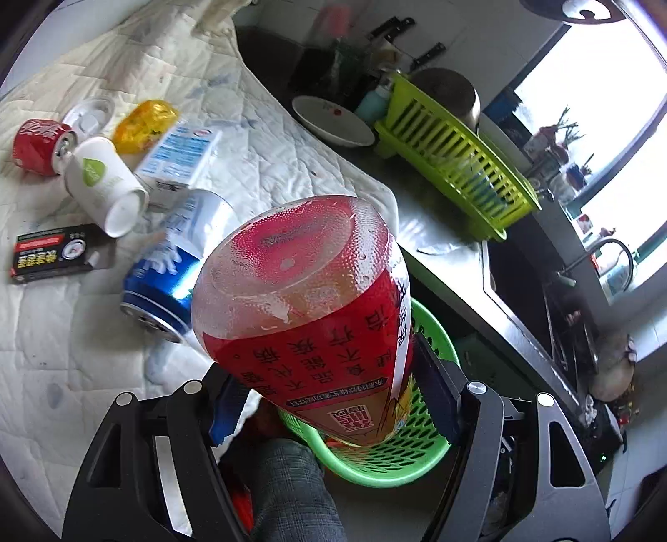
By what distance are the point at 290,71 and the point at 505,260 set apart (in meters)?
0.88

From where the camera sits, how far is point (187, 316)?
145 millimetres

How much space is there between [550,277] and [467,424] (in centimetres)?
99.0

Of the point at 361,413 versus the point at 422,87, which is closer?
the point at 361,413

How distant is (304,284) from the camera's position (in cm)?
5.8

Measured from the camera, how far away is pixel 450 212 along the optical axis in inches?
21.72

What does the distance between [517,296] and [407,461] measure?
2.082ft

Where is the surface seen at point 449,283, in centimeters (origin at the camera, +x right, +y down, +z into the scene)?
(18.9, 2.4, 40.1)

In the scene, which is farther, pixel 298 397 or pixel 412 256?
pixel 412 256

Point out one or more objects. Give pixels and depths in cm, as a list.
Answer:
- blue can (166,283): 13.4 cm
- tea bottle (309,309): 5.4 cm

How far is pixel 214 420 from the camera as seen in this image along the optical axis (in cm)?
6.3

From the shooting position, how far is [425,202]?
506mm

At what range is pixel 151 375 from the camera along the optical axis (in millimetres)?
147

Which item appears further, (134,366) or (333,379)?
(134,366)

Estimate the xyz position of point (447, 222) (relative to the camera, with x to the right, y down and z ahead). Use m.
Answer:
(0.238, -0.100, 0.510)

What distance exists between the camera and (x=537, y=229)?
693 mm

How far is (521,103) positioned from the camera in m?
0.53

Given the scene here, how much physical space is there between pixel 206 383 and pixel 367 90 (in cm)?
71.4
